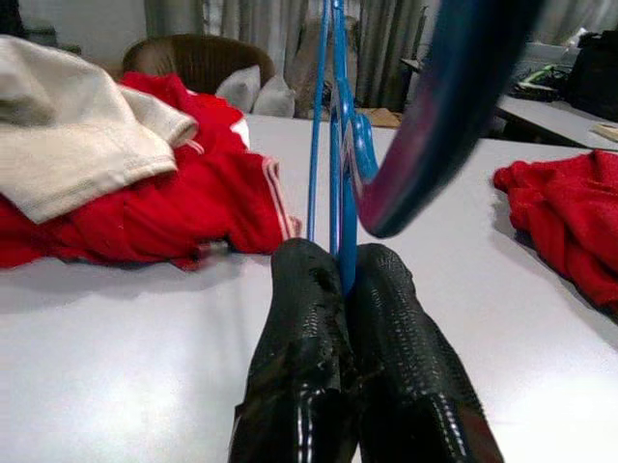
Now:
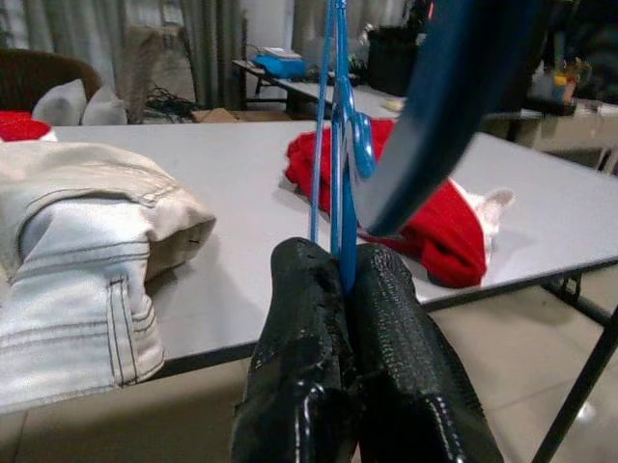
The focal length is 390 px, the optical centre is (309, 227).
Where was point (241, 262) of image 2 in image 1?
[476, 346]
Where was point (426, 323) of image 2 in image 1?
on the gripper
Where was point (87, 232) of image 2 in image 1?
hidden
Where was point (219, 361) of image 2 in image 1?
out of view
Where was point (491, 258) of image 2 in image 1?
out of view
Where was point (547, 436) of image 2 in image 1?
out of view
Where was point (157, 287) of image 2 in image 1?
hidden
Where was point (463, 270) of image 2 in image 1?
out of view
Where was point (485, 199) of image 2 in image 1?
out of view
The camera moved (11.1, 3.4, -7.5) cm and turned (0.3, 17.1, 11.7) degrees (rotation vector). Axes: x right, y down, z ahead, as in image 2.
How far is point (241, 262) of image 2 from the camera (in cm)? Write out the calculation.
In image 1: (476, 346)
Lens distortion: small
With the camera's turn undone = (476, 346) rotated by (-0.3, -17.1, -11.7) degrees = (370, 316)
Disparity in x = 370 - 241 = 129 px
Pixels from centre = 370 - 309 = 61 px
Depth = (focal length * move right - pixels from centre * move ahead) / disparity = (390 * 11.1 - 61 * (-7.5)) / 129 = (4329 - (-457.5)) / 129 = 4786.5 / 129 = 37.1 cm
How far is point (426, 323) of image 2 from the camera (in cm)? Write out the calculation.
In image 1: it moves with the camera, so can't triangulate
Estimated depth ≈ 6.6 cm
